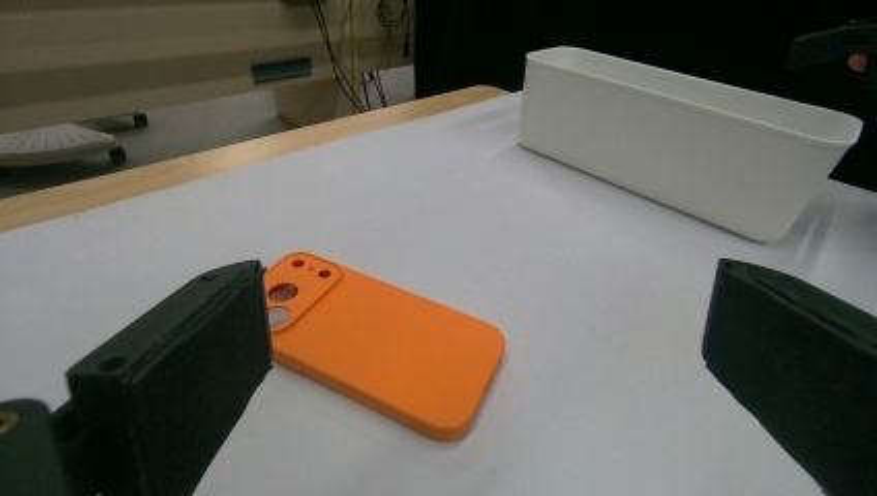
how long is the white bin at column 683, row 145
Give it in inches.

roughly 10 inches

